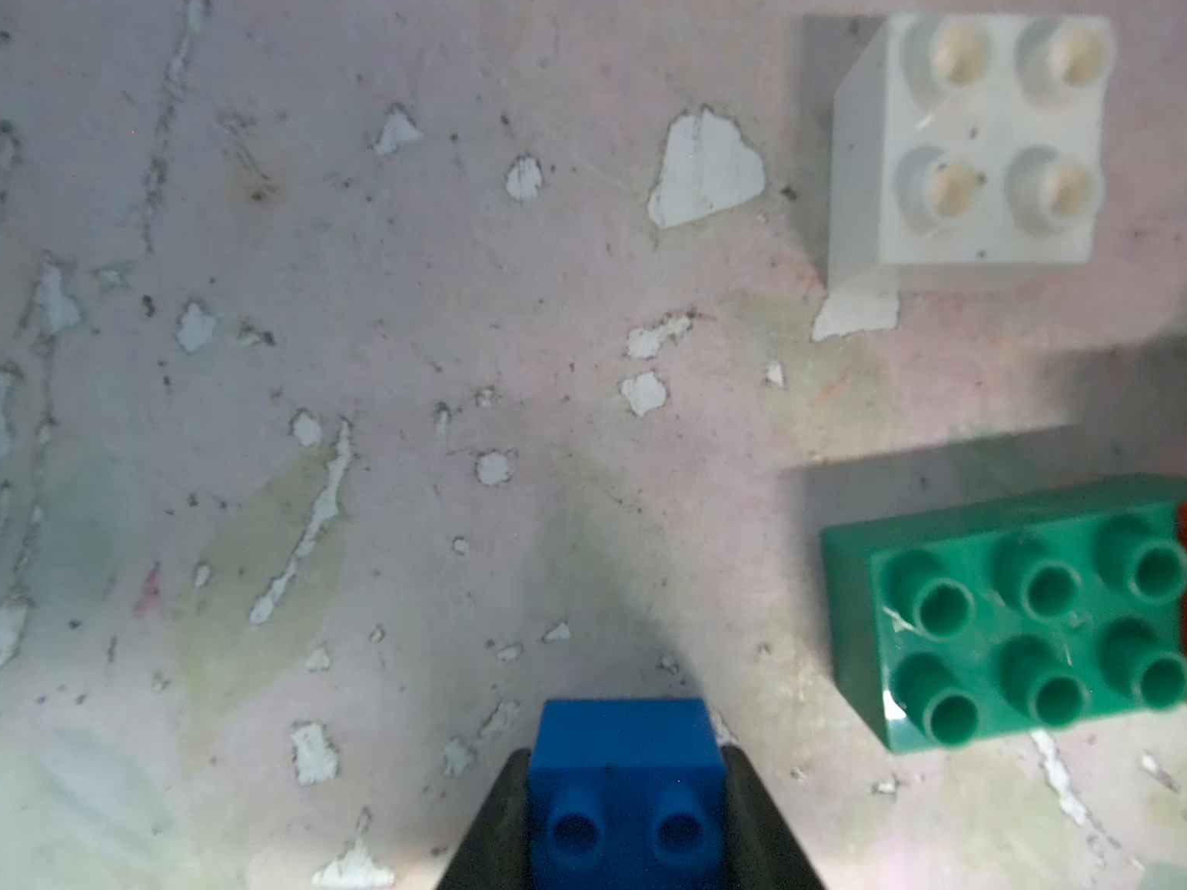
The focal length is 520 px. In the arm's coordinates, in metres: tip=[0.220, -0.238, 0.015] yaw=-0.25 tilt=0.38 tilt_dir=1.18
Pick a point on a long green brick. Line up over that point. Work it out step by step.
Long green brick: pixel (1004, 609)
Going straight down, the gripper lands at: (627, 756)
Gap right in the image ≈ 0.058 m
Gap up in the image ≈ 0.030 m
Image right, in the arm's axes = (cos(yaw), sin(yaw)) = (cos(-0.25), sin(-0.25)) = (0.969, -0.247)
Image up, in the arm's axes = (-sin(yaw), cos(yaw)) = (0.247, 0.969)
Move = gap right × image right + gap up × image up = 0.058 × (0.969, -0.247) + 0.030 × (0.247, 0.969) = (0.064, 0.015) m
Goal = tip + move = (0.220, -0.238) + (0.064, 0.015) = (0.284, -0.223) m
Length of the move = √(0.064² + 0.015²) = 0.066 m
Already lined up (within 0.02 m)? 0.066 ≥ 0.02, so no
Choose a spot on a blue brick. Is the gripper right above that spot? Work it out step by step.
Blue brick: pixel (624, 763)
Going straight down, the gripper lands at: (627, 756)
Gap right in the image ≈ -0.002 m
Gap up in the image ≈ 0.010 m
Image right, in the arm's axes = (cos(yaw), sin(yaw)) = (cos(-0.25), sin(-0.25)) = (0.969, -0.247)
Image up, in the arm's axes = (-sin(yaw), cos(yaw)) = (0.247, 0.969)
Move = gap right × image right + gap up × image up = -0.002 × (0.969, -0.247) + 0.010 × (0.247, 0.969) = (0.001, 0.010) m
Goal = tip + move = (0.220, -0.238) + (0.001, 0.010) = (0.221, -0.228) m
Length of the move = √(0.001² + 0.010²) = 0.010 m
Lined up (within 0.02 m)? 0.010 < 0.02, so yes
